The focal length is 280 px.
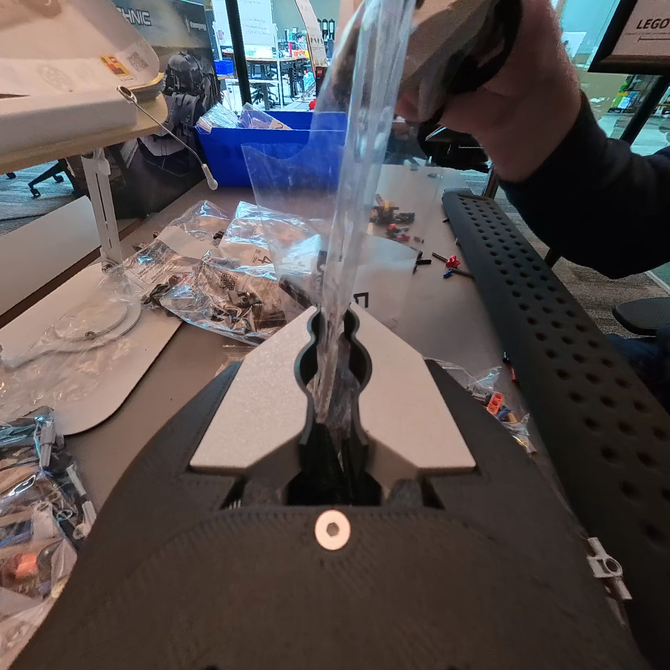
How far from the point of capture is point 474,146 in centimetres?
61.6

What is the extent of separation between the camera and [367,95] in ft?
0.28

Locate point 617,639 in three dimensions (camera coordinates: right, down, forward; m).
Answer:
(0.041, 0.044, 0.041)

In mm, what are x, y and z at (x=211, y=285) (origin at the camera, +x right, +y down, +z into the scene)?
(-123, -50, 281)

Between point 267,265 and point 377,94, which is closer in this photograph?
point 377,94

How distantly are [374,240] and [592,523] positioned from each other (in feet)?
0.68

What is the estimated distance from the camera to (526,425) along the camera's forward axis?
0.21m

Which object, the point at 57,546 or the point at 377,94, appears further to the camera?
the point at 57,546

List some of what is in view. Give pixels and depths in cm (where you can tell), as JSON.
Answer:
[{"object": "clear plastic bag", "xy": [362, 163]}, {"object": "instruction booklet", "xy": [72, 90], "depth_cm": 19.9}, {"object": "white stand", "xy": [105, 224], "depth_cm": 28.7}, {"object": "small part-built assembly", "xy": [388, 212], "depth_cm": 16.1}]

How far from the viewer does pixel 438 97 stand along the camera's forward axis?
0.537 ft

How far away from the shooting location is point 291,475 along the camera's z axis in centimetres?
7.5

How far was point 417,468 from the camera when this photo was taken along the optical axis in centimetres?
6.3

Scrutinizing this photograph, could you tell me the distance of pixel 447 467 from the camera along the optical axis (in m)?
0.06

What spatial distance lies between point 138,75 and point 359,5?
0.788ft

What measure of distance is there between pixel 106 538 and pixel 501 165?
1.126ft

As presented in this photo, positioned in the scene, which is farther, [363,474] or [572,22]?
[572,22]

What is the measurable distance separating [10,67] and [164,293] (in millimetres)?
173

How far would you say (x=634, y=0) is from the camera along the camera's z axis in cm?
49.5
